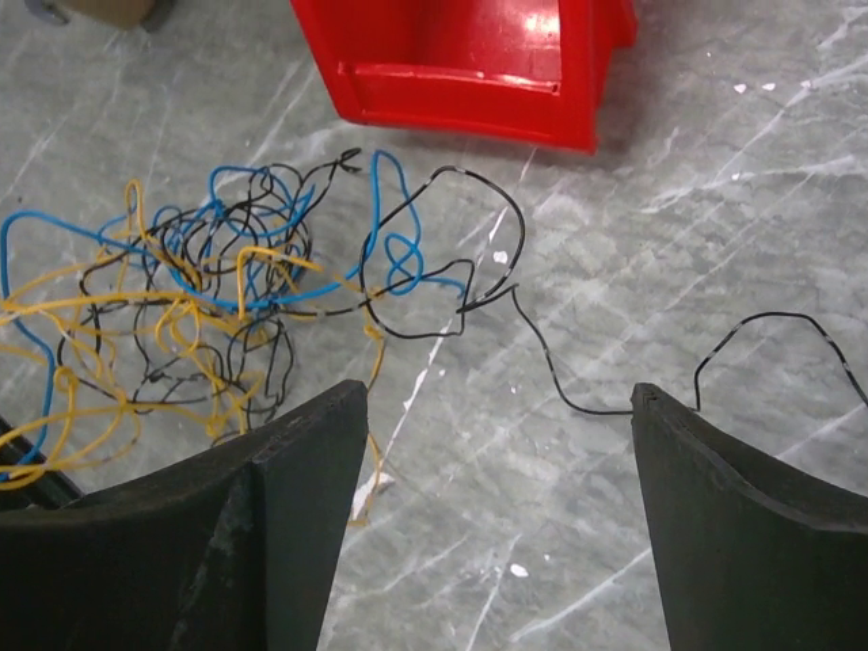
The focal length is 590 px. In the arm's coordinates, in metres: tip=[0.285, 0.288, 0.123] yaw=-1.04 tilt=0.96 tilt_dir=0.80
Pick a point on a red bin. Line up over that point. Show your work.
Red bin: pixel (467, 46)
Going straight down, the gripper lands at: (601, 376)
Offset right in the picture: about -0.061 m
Offset up in the picture: about 0.153 m
Picture right, in the arm's axes = (cos(yaw), sin(yaw)) = (cos(-1.04), sin(-1.04)) = (0.506, -0.862)
Picture up, in the arm's axes = (-sin(yaw), cos(yaw)) = (0.862, 0.506)
Move = offset right * picture right + offset up * picture up = -0.061 * (0.506, -0.862) + 0.153 * (0.862, 0.506) = (0.101, 0.130) m
Target = tip + move = (0.285, 0.288) + (0.101, 0.130) = (0.386, 0.418) m
Length of the move = sqrt(0.101^2 + 0.130^2) = 0.165 m
Already lined up (within 0.02 m)? 0.165 >= 0.02, so no
